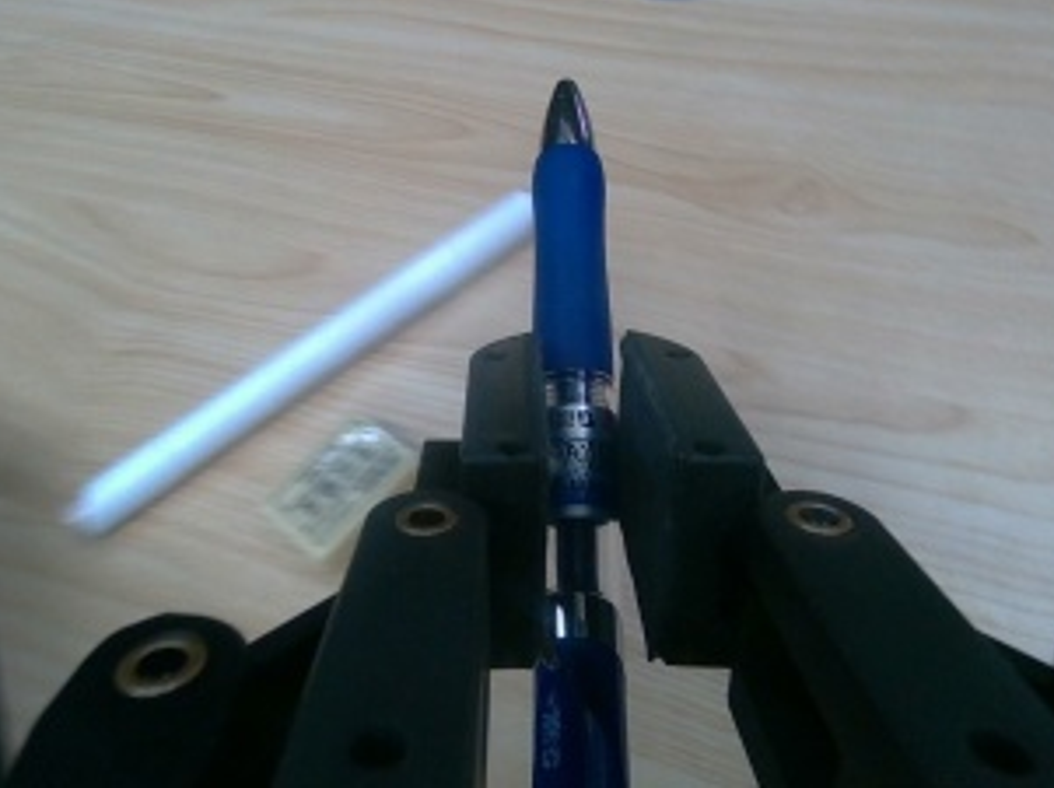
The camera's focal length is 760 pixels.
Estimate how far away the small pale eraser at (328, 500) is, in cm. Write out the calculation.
Real span ≈ 3.2 cm
Opposite edges: (292, 537), (393, 436)
Apparent span = √((393 - 292)² + (537 - 436)²) = 143 px
Distance = focal length · real span / apparent span = 760 · 3.2 / 143 = 17.0 cm
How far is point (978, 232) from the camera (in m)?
0.20
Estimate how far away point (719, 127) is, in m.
0.23
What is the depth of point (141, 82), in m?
0.29
